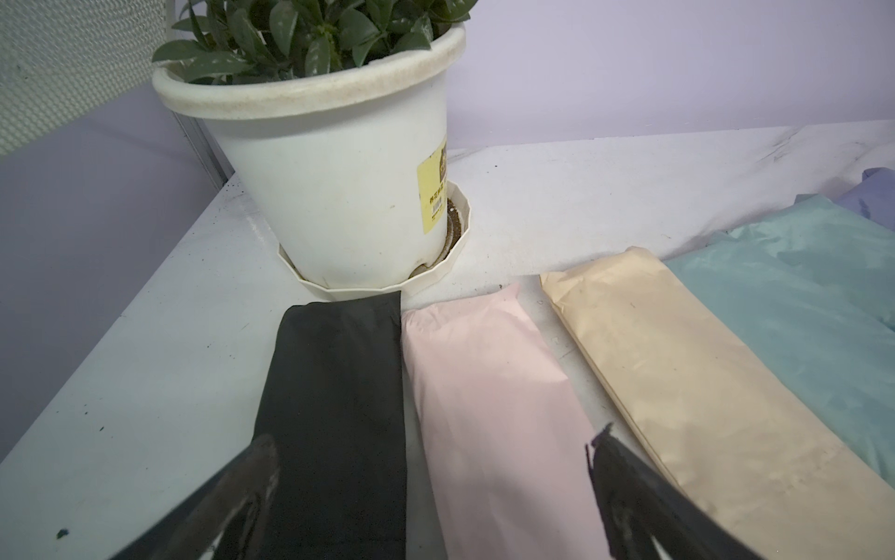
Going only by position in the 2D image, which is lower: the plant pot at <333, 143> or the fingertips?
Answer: the fingertips
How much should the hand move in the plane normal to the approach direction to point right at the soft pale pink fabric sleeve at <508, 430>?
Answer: right by 3.3 cm, then down by 4.5 cm
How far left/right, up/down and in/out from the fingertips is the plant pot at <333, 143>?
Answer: left by 4.8 cm, then up by 7.4 cm, then forward by 9.0 cm
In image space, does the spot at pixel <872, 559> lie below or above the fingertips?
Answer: below
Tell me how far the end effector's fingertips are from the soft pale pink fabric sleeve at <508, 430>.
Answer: 7.1 cm
